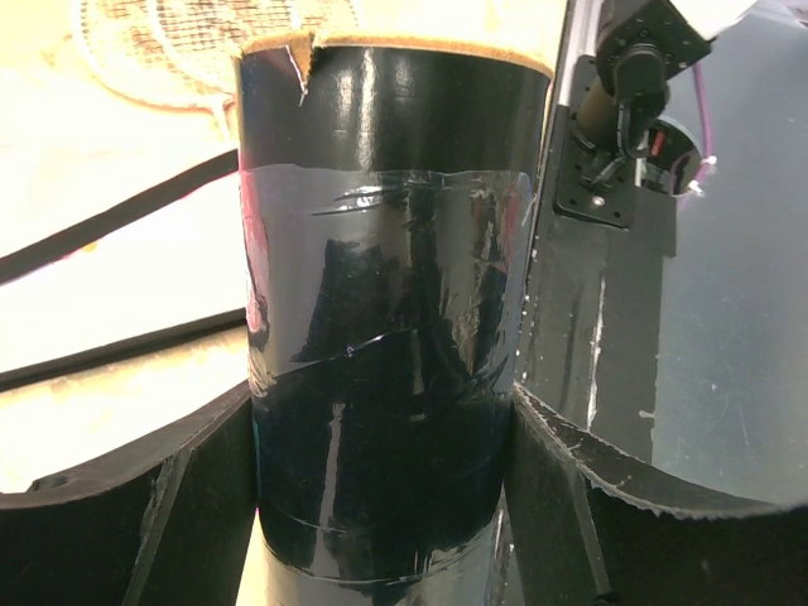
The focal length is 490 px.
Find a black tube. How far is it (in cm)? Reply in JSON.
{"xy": [388, 186], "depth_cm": 8.1}
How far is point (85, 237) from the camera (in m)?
0.345
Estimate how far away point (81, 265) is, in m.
0.339
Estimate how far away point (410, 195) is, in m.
0.082
